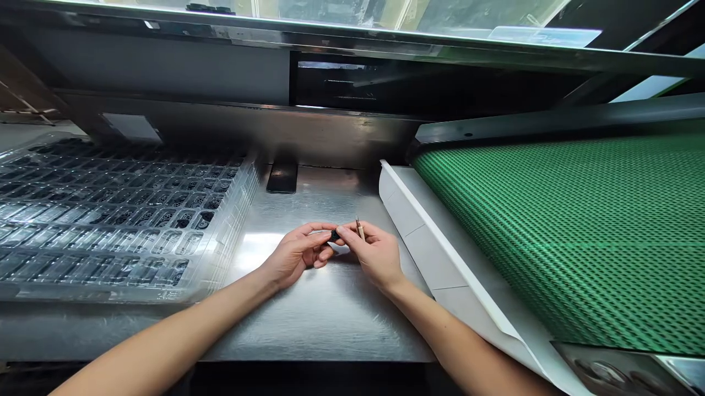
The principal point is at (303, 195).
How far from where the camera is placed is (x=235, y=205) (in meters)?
0.341

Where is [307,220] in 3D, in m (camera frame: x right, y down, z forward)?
(0.010, 0.078, 0.409)

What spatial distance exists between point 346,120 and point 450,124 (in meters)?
0.232

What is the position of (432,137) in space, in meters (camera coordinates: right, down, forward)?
(0.298, -0.175, 0.394)

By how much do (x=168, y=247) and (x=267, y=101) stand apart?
450 millimetres

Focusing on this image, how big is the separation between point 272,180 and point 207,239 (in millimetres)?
267

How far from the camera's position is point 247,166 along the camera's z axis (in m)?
0.418

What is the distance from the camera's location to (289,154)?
57.3cm

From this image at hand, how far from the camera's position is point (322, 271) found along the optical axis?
1.029 feet

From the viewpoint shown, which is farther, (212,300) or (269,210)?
(269,210)

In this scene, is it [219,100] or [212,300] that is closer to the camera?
[212,300]

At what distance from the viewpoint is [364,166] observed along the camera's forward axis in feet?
1.915

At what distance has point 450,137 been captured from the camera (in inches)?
15.32

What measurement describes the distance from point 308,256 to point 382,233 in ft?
0.445

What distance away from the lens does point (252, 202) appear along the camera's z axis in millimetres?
432

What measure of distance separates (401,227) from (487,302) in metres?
0.195

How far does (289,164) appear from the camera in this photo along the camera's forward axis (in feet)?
1.840

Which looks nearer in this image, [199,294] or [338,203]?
[199,294]

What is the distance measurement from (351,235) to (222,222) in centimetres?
22.2

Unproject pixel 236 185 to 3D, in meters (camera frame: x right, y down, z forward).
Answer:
(-0.148, -0.030, 0.382)

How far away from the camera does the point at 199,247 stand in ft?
0.884
